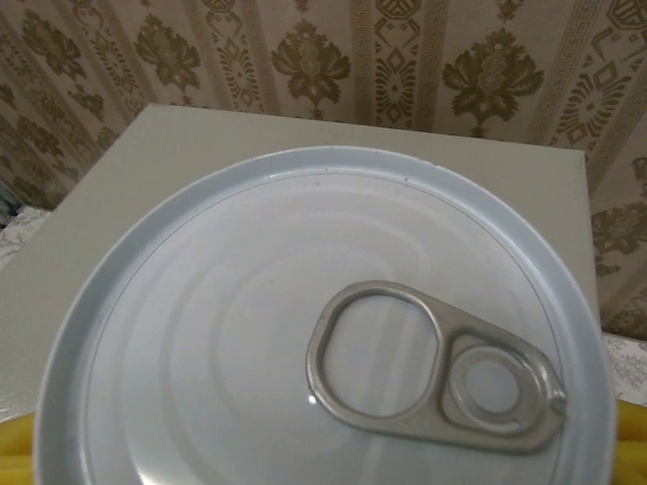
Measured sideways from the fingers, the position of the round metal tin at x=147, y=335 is 5 centimetres to the left.
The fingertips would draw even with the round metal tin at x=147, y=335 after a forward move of 2 centimetres.
